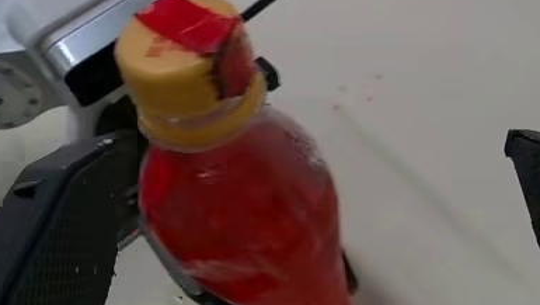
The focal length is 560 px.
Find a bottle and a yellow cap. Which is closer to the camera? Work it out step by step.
Bottle: at (236, 193), depth: about 13.5 cm
Yellow cap: at (170, 80), depth: about 11.3 cm
Depths: 11.3 < 13.5
Answer: yellow cap
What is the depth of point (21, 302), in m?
0.06
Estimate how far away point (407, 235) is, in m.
0.28
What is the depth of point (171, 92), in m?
0.12
